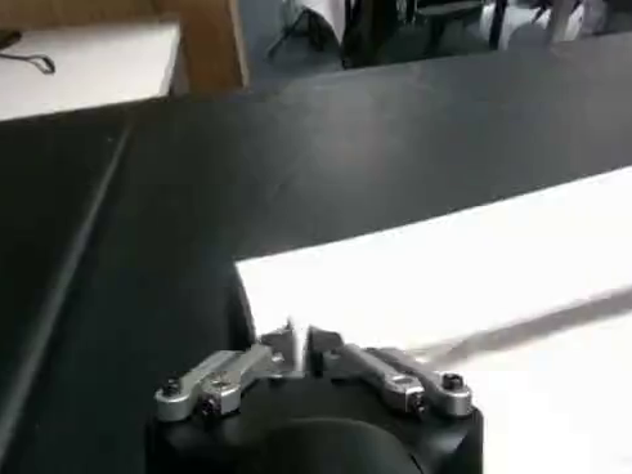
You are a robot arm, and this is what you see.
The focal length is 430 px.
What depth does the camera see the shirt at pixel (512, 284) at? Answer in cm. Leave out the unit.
24.3
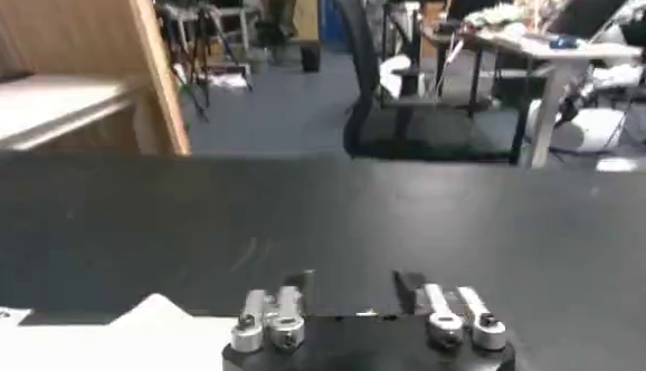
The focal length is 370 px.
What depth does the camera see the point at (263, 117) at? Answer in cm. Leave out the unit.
352.8
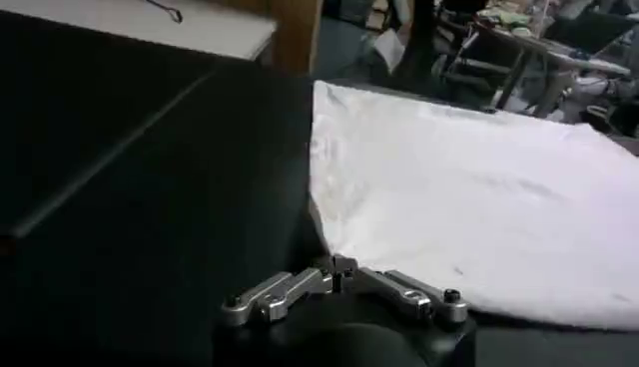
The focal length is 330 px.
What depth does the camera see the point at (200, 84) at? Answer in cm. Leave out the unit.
53.6
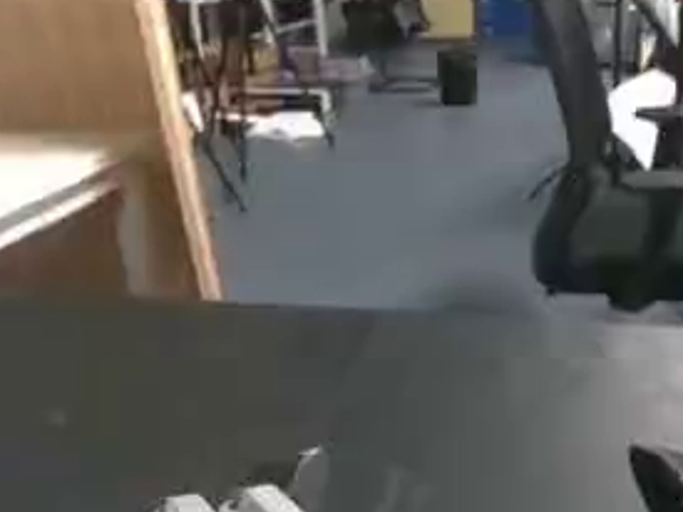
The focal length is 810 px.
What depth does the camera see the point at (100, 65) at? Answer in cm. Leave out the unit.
155.7
